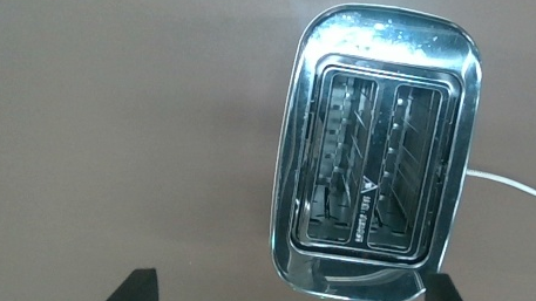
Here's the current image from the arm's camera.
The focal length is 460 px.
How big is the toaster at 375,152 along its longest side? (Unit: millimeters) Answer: 249 mm
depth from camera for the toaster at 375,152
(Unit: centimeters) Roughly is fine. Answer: 37 cm
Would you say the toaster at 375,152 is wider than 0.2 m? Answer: No
